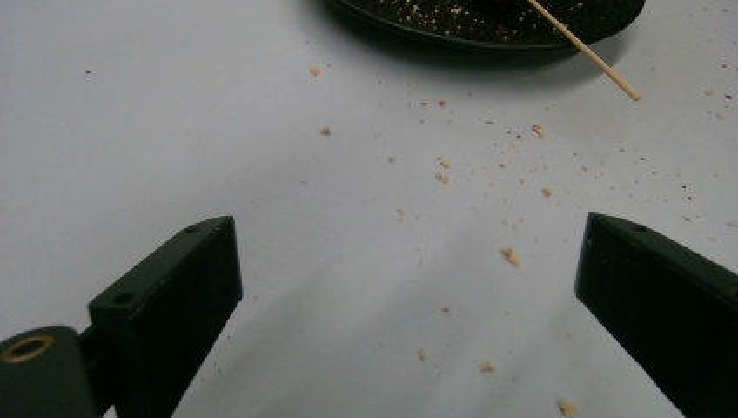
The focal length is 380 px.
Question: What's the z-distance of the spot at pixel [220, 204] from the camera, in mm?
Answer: 143 mm

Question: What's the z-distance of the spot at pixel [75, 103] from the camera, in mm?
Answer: 168 mm

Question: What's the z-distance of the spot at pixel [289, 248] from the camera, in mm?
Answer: 134 mm

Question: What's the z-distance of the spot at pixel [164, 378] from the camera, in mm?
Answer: 62 mm

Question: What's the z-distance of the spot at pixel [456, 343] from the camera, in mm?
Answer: 119 mm

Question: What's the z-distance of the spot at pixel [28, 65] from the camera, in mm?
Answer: 181 mm

